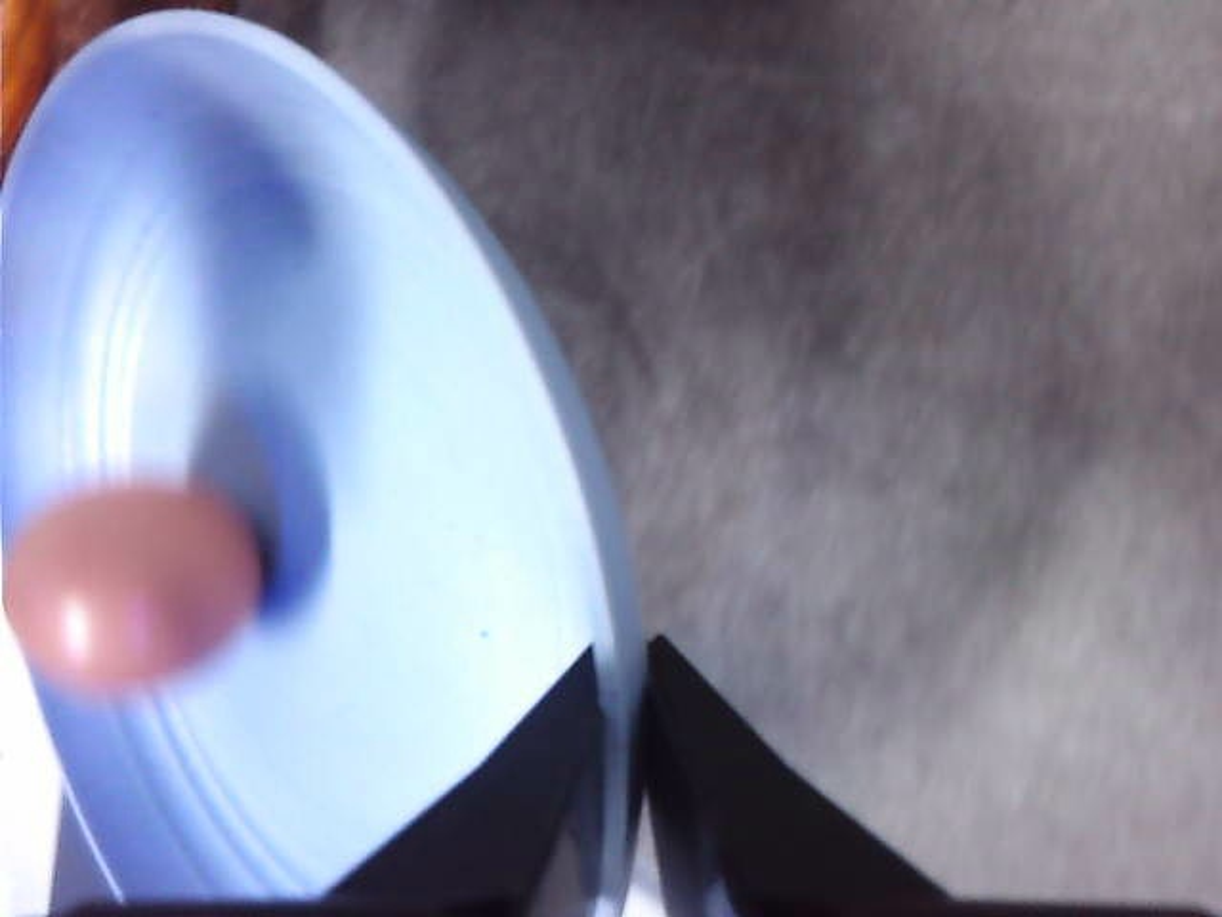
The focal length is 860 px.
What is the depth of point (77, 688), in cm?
17.6
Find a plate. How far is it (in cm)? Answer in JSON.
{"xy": [260, 304], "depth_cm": 16.9}
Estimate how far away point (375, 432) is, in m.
0.16
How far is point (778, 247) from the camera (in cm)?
18.9
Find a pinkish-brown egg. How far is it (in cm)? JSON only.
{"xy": [128, 581], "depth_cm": 16.9}
